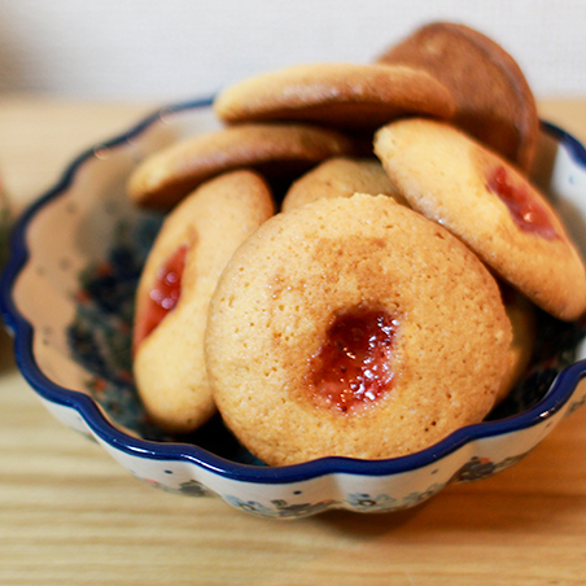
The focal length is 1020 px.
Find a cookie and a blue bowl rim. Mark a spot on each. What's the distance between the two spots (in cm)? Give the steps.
Cookie: at (353, 335), depth ≈ 21.4 cm
Blue bowl rim: at (319, 464), depth ≈ 19.5 cm
Offset in the image plane ≈ 2.5 cm
Depth offset = 21.4 − 19.5 = 1.9 cm
Total distance = √(offset in the image plane² + depth offset²) = √(2.5² + 1.9²) = 3.1 cm
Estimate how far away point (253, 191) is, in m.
0.238
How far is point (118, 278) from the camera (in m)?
0.294
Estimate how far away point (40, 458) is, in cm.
25.6
